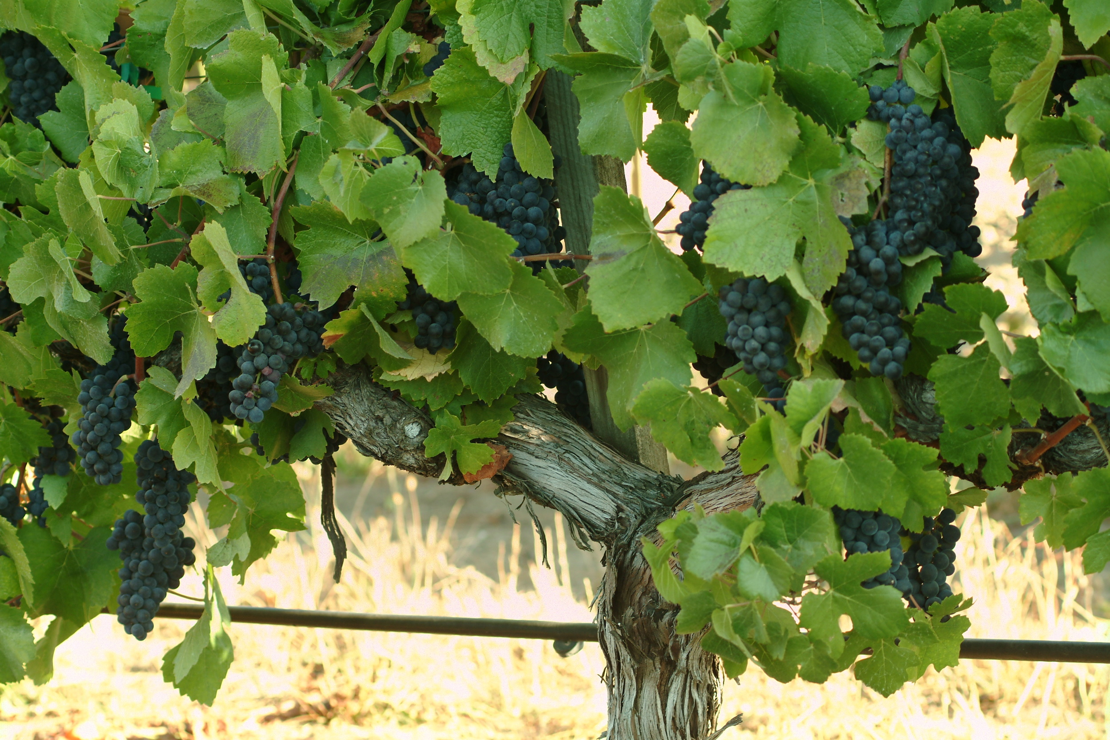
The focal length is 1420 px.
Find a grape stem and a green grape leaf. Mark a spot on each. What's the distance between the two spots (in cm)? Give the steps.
Grape stem: at (274, 227), depth ≈ 135.2 cm
Green grape leaf: at (785, 219), depth ≈ 113.6 cm
Gap in the image plane ≈ 45.1 cm
Depth gap = 135.2 − 113.6 = 21.6 cm
Total distance = √(gap in the image plane² + depth gap²) = √(45.1² + 21.6²) = 50.0 cm
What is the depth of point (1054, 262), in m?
1.132
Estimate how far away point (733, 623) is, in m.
1.159
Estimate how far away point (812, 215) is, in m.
1.136
